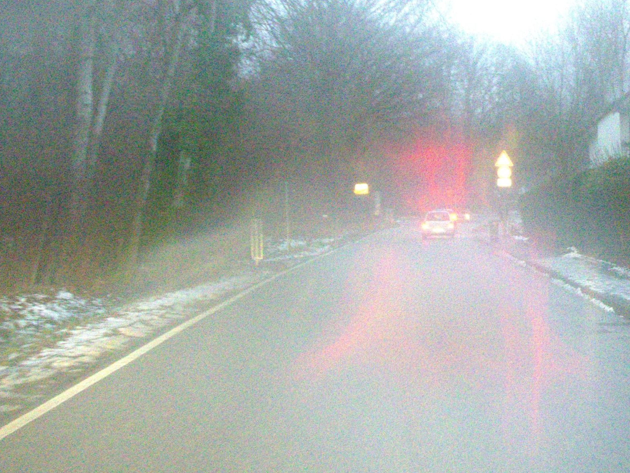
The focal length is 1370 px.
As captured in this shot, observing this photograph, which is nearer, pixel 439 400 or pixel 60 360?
pixel 439 400

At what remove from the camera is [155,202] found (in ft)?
107

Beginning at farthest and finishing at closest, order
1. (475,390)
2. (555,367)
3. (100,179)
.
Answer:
(100,179), (555,367), (475,390)

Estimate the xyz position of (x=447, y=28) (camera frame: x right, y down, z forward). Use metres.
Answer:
(3.00, -4.67, 30.94)

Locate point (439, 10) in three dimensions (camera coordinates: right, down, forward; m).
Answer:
(2.79, -5.05, 30.83)

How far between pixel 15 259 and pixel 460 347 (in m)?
10.5

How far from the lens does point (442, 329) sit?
1746cm

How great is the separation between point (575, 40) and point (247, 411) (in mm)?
61588

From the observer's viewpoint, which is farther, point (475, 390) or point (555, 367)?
point (555, 367)

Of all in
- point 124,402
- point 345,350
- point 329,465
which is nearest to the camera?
point 329,465

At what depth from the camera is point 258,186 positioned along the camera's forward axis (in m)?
57.7

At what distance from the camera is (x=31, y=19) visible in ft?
65.6

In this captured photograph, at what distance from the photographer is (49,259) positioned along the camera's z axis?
25674 mm

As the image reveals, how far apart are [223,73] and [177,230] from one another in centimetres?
444

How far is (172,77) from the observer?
106 ft

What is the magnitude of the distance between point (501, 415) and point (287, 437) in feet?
6.26

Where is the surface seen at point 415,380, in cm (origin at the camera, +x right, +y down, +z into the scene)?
(92, 130, 1245)

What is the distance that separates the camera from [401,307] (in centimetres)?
2159

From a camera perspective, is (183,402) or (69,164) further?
(69,164)

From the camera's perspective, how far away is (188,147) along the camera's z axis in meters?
37.6

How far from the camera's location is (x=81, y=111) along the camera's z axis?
31.2 m

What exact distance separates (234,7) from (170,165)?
16.0ft

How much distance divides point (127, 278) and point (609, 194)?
1197 cm
